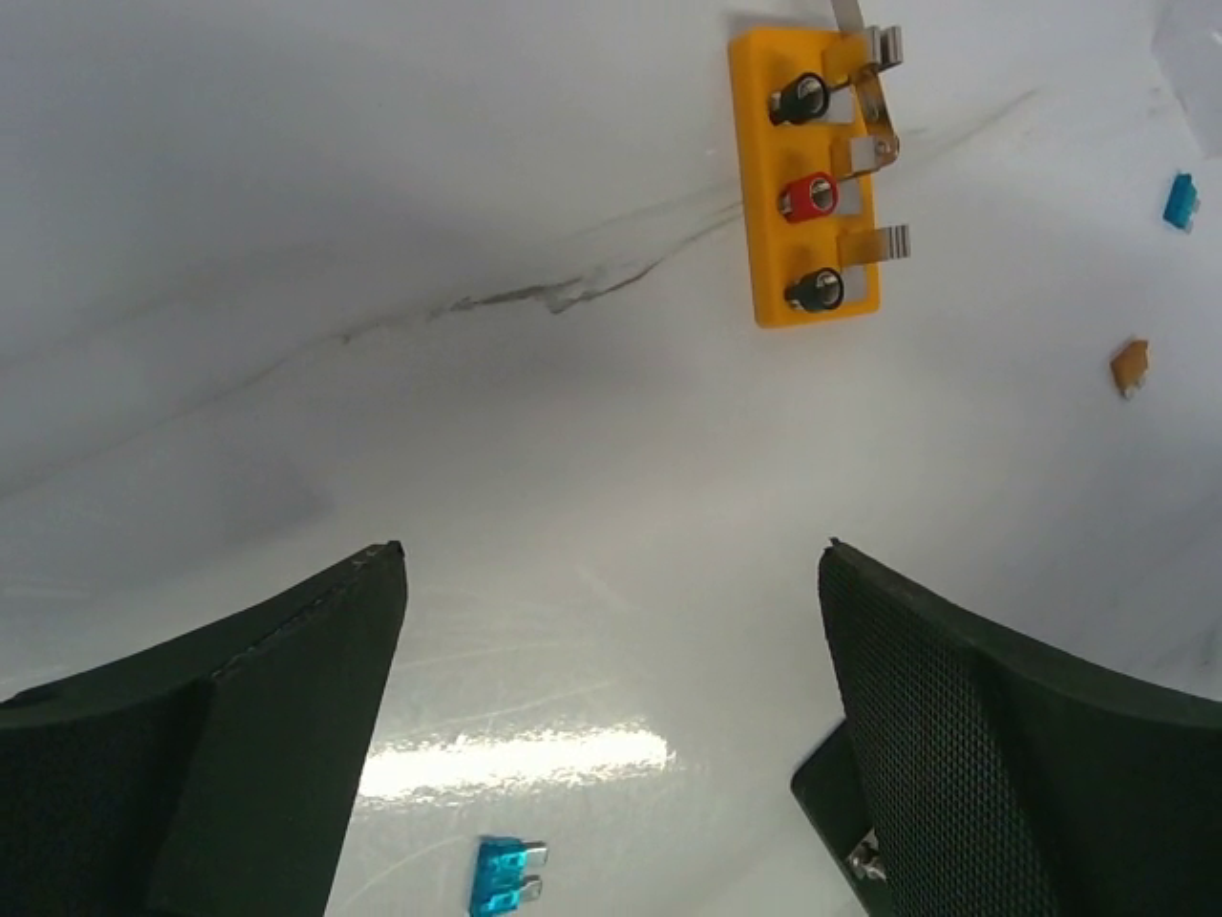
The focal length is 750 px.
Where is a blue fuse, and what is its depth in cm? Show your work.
Position in the image: (1180, 205)
Opposite edges: (1176, 226), (1191, 181)
Size in pixels = sqrt((1191 - 1176)^2 + (226 - 181)^2) = 47 px
True size: about 1.9 cm
Distance from the camera = focal length * true size / size in pixels = 750 * 1.9 / 47 = 30.3 cm
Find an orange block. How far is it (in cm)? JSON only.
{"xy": [787, 249], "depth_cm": 20.0}
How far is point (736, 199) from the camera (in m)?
0.201
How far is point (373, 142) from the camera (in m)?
0.158
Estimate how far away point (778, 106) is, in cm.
19.1
